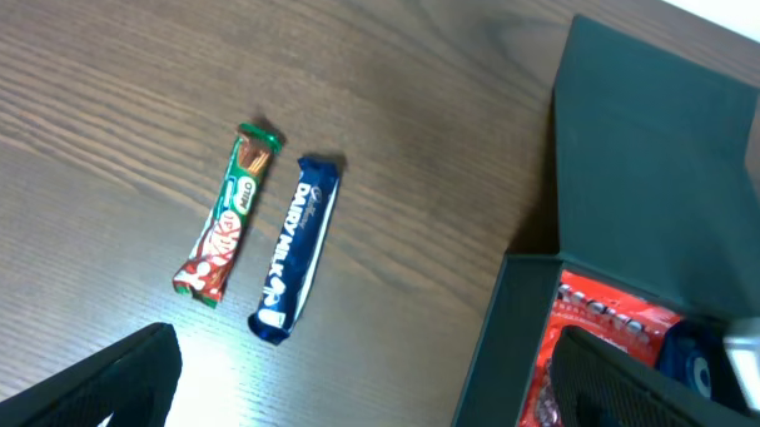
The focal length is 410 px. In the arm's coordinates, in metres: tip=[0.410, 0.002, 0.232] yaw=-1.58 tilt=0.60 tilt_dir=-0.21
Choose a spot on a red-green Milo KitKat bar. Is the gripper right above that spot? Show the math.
Red-green Milo KitKat bar: pixel (199, 278)
Going straight down, the gripper lands at: (321, 281)
Gap right in the image ≈ -0.090 m
Gap up in the image ≈ 0.004 m
Image right, in the arm's axes = (cos(yaw), sin(yaw)) = (cos(-1.58), sin(-1.58)) = (-0.009, -1.000)
Image up, in the arm's axes = (-sin(yaw), cos(yaw)) = (1.000, -0.009)
Move = gap right × image right + gap up × image up = -0.090 × (-0.009, -1.000) + 0.004 × (1.000, -0.009) = (0.005, 0.090) m
Target = tip + move = (0.410, 0.002) + (0.005, 0.090) = (0.415, 0.092) m
Length of the move = √(0.005² + 0.090²) = 0.090 m
Lined up (within 0.02 m)? 0.090 ≥ 0.02, so no
